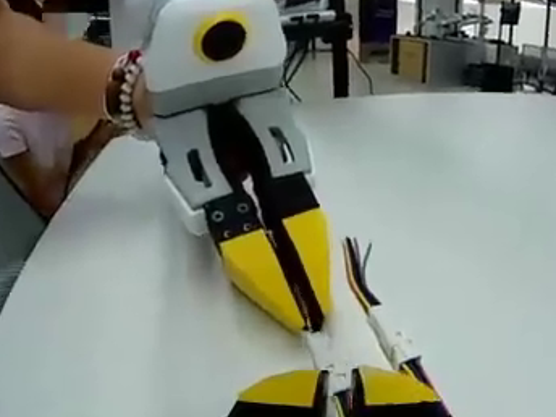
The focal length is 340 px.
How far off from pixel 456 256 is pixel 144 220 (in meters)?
0.238

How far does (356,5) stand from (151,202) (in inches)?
237.84

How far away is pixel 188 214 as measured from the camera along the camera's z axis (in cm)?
16.0

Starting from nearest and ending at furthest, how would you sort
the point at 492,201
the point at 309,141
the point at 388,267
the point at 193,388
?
1. the point at 193,388
2. the point at 388,267
3. the point at 492,201
4. the point at 309,141

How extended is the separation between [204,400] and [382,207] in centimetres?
18.2

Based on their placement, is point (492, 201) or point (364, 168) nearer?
point (492, 201)

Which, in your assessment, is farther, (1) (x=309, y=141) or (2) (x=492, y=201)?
(1) (x=309, y=141)

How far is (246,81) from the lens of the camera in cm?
18.1

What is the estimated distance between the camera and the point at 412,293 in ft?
0.555

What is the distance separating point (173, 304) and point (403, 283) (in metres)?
0.130

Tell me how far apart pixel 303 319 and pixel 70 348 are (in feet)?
0.447

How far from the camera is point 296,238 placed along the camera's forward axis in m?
0.155

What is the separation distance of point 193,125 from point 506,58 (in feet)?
18.393

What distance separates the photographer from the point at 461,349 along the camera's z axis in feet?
0.432

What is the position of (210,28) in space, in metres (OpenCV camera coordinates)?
(-0.034, -0.085, 0.145)

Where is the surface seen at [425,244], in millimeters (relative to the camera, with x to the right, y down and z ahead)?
(94, 23, 202)

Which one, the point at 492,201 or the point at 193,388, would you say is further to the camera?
the point at 492,201

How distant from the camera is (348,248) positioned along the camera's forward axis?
0.207 meters

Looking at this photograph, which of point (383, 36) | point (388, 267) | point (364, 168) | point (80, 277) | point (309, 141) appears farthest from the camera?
point (383, 36)

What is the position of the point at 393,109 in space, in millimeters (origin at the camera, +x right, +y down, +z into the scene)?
(178, -159, 501)

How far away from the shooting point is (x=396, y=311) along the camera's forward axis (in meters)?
0.160

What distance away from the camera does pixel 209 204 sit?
0.160 m

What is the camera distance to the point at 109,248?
0.243 m
